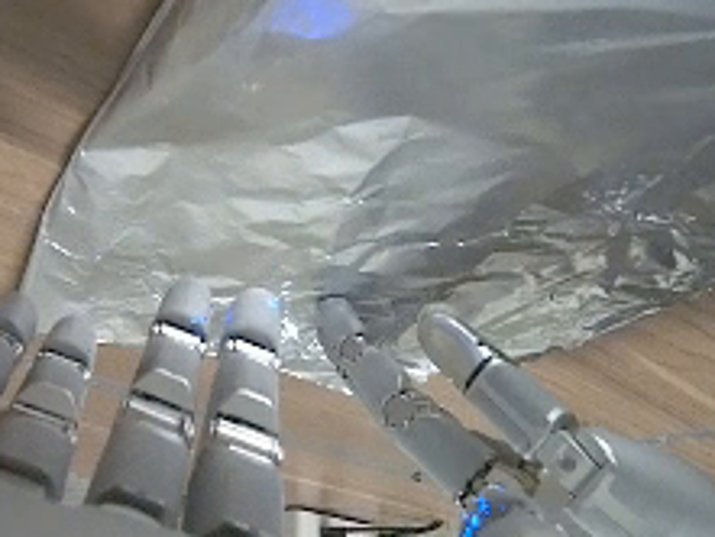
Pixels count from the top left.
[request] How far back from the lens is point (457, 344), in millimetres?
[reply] About 257 millimetres.
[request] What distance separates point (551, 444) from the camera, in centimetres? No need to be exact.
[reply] Estimated at 24 centimetres.
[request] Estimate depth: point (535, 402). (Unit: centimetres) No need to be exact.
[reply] Roughly 24 centimetres.
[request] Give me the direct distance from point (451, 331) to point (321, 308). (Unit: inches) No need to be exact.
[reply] They're about 2 inches apart.
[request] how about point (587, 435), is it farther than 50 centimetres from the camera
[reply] no
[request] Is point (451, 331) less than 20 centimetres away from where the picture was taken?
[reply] no
